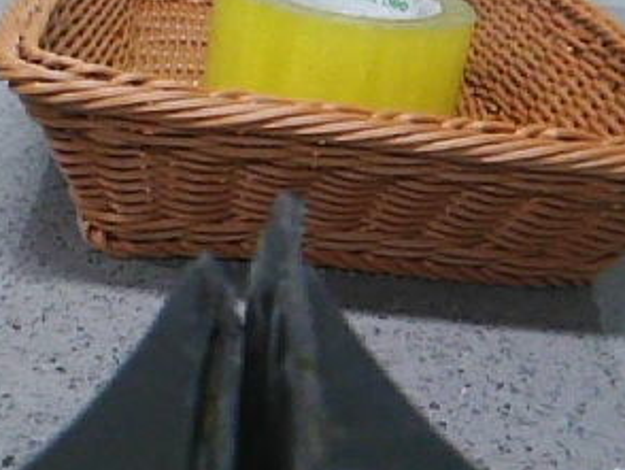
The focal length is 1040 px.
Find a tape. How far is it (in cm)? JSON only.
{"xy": [302, 30], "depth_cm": 39.4}
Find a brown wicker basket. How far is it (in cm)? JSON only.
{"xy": [581, 143], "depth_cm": 29.4}
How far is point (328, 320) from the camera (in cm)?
10.2
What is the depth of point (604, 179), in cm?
30.0
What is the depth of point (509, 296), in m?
0.34
